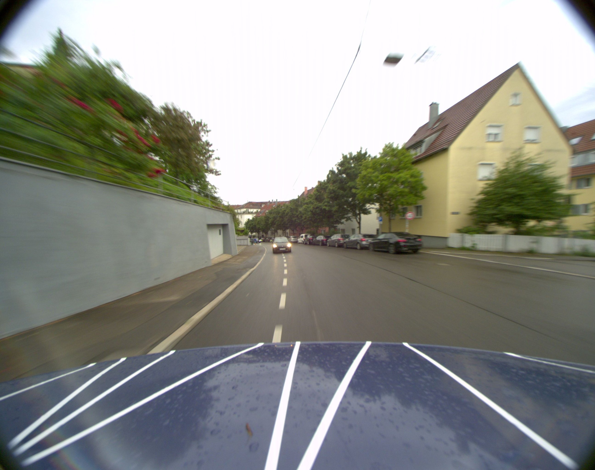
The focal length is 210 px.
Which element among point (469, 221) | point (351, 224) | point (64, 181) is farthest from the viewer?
point (351, 224)

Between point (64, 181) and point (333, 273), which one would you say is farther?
point (333, 273)

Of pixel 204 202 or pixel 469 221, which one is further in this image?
pixel 469 221

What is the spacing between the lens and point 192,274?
866 centimetres

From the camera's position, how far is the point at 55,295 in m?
3.76

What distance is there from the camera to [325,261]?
12.1m

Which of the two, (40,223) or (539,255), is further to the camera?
(539,255)

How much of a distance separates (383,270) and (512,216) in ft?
33.9

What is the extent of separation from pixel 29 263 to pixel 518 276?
1226 cm

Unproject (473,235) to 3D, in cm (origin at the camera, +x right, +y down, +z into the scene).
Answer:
(1154, -14, 1379)

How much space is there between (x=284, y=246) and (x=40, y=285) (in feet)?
49.9

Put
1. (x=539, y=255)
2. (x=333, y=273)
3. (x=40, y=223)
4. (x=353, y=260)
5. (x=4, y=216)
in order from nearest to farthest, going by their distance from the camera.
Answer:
(x=4, y=216)
(x=40, y=223)
(x=333, y=273)
(x=353, y=260)
(x=539, y=255)

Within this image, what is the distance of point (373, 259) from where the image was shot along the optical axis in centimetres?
1167

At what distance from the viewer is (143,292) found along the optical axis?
5813 millimetres

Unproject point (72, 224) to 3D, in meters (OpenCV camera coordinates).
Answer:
(-4.53, -0.26, 4.18)

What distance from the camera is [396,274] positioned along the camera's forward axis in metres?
15.3

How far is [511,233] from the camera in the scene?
13719mm

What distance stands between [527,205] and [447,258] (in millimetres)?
5772

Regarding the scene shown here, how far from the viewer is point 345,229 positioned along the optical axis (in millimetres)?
35719

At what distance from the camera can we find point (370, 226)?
31723mm

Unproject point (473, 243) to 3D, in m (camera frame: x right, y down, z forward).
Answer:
(11.53, 0.40, 13.75)

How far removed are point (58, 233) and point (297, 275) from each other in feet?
22.0

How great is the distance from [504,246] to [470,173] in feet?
19.1
